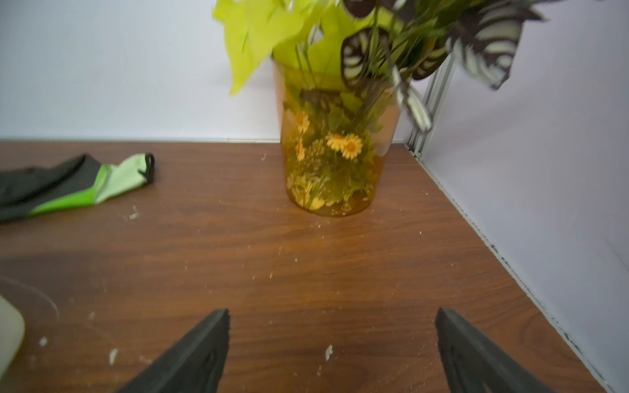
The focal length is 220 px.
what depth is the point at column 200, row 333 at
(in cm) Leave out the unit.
8.9

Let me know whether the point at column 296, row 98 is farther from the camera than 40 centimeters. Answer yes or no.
No

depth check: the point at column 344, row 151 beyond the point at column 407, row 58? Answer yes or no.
Yes

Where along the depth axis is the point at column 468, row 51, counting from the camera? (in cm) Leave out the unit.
15.1

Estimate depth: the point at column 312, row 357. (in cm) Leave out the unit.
17.7

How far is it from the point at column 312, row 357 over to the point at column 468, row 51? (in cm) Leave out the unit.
24.0

